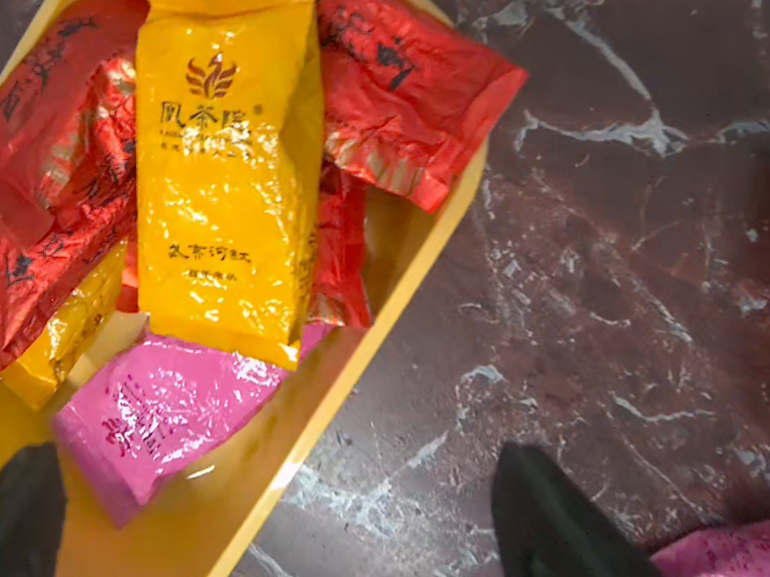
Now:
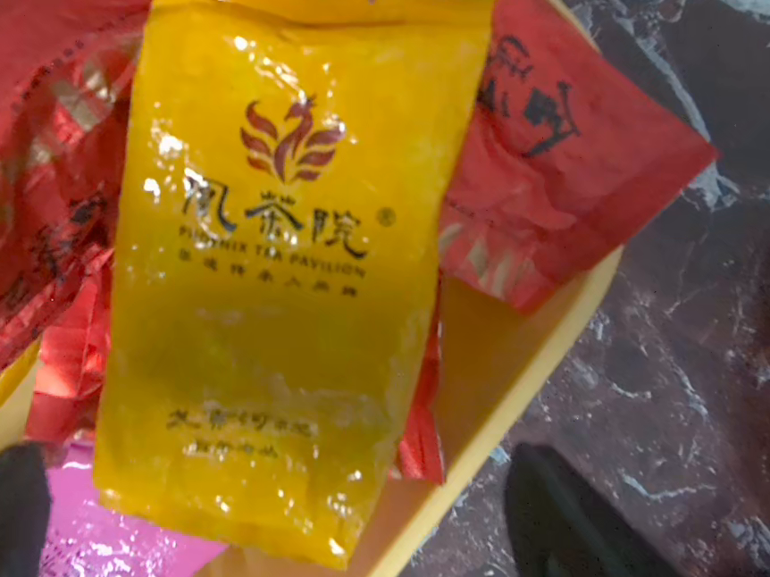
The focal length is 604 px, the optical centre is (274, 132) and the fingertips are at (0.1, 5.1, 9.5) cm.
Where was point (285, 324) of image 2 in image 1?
[220, 183]
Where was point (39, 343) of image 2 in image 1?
[117, 241]
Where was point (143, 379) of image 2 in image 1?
[153, 226]
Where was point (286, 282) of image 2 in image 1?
[215, 154]
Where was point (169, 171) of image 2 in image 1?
[153, 101]
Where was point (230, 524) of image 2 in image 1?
[221, 333]
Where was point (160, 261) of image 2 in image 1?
[151, 150]
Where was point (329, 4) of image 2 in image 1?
[222, 3]
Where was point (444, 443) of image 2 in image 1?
[370, 299]
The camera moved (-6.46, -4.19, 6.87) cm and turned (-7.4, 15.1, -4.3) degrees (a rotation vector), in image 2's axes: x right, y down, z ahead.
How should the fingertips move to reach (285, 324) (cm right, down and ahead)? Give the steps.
Same point in image 1: (220, 183)
Lens distortion: small
Corrected for the turn = (220, 183) rotated by (7.4, -15.1, 4.3) degrees = (51, 94)
Shift in x = 51 − 285 = -234 px
Pixels from centre = 51 − 274 = -223 px
Depth = (focal length × move right − pixels from centre × move ahead) / shift = (604 × (-6.46) − (-223) × 6.87) / (-234) = (-3901.84 − (-1532.01)) / (-234) = -2369.83 / (-234) = 10.1 cm
Right of the camera ≈ 0.2 cm
Down from the camera ≈ 3.0 cm
Offset = (right, down, depth) − fingertips = (0.2, 3.0, 10.1) − (0.1, 5.1, 9.5) = (0.1, -2.1, 0.6) cm
Between the fingers? maybe
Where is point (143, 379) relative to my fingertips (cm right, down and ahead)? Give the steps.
Same point in image 1: (153, 226)
Lens distortion: small
Corrected for the turn = (153, 226) rotated by (7.4, -15.1, 4.3) degrees = (-28, 136)
Shift in y = 136 − 379 = -243 px
Pixels from centre = 136 − 132 = 4 px
Depth = (focal length × move down − pixels from centre × move ahead) / shift = (604 × (-4.19) − 4 × 6.87) / (-243) = (-2530.76 − 27.48) / (-243) = -2558.24 / (-243) = 10.5 cm
Right of the camera ≈ -2.3 cm
Down from the camera ≈ 4.0 cm
Offset = (right, down, depth) − fingertips = (-2.3, 4.0, 10.5) − (0.1, 5.1, 9.5) = (-2.4, -1.1, 1.0) cm
Between the fingers? maybe
